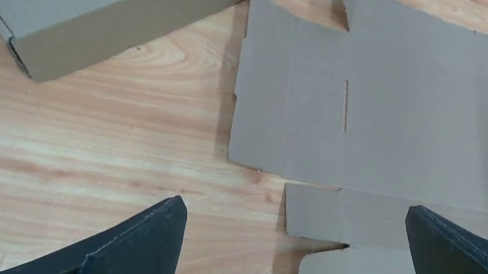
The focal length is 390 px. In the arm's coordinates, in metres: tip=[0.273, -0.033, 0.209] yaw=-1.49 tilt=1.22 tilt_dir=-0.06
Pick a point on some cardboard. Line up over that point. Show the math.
Cardboard: pixel (410, 106)
Going straight down, the gripper lands at: (210, 248)
Offset right in the image ≈ 0.213 m
Offset up in the image ≈ 0.172 m
Image right, in the arm's axes = (cos(yaw), sin(yaw)) = (cos(-1.49), sin(-1.49)) = (0.081, -0.997)
Image up, in the arm's axes = (-sin(yaw), cos(yaw)) = (0.997, 0.081)
Move = offset right · image right + offset up · image up = 0.213 · (0.081, -0.997) + 0.172 · (0.997, 0.081) = (0.189, -0.198) m
Goal = tip + move = (0.273, -0.033) + (0.189, -0.198) = (0.462, -0.231) m
Length of the move = √(0.189² + (-0.198)²) = 0.274 m
Lined up before the move (within 0.02 m)? 0.274 ≥ 0.02, so no
